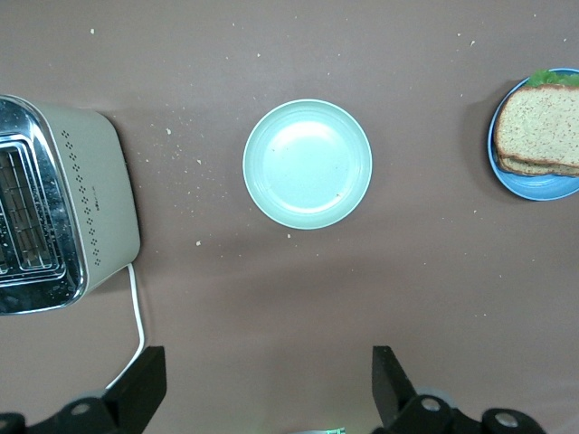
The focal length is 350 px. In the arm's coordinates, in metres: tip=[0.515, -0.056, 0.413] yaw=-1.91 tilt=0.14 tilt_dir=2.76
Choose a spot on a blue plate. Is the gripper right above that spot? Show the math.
Blue plate: at (306, 155)
Spot straight below the gripper: (287, 200)
Gap right in the picture ≈ 0.030 m
Gap up in the picture ≈ 0.070 m
Picture right, in the arm's axes = (cos(yaw), sin(yaw)) = (cos(-1.91), sin(-1.91)) = (-0.333, -0.943)
Picture up, in the arm's axes = (-sin(yaw), cos(yaw)) = (0.943, -0.333)
Move = gap right × picture right + gap up × picture up = 0.030 × (-0.333, -0.943) + 0.070 × (0.943, -0.333) = (0.056, -0.052) m
New position = tip + move = (0.515, -0.056) + (0.056, -0.052) = (0.571, -0.108) m
Distance to move = √(0.056² + (-0.052)²) = 0.076 m
Lined up (within 0.02 m)? 0.076 ≥ 0.02, so no
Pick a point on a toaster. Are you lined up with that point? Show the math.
Toaster: at (69, 230)
Spot straight below the gripper: (287, 200)
Gap right in the picture ≈ -0.246 m
Gap up in the picture ≈ 0.000 m
Picture right, in the arm's axes = (cos(yaw), sin(yaw)) = (cos(-1.91), sin(-1.91)) = (-0.333, -0.943)
Picture up, in the arm's axes = (-sin(yaw), cos(yaw)) = (0.943, -0.333)
Move = gap right × picture right + gap up × picture up = -0.246 × (-0.333, -0.943) + 0.000 × (0.943, -0.333) = (0.082, 0.232) m
New position = tip + move = (0.515, -0.056) + (0.082, 0.232) = (0.597, 0.176) m
Distance to move = √(0.082² + 0.232²) = 0.246 m
Lined up (within 0.02 m)? 0.246 ≥ 0.02, so no
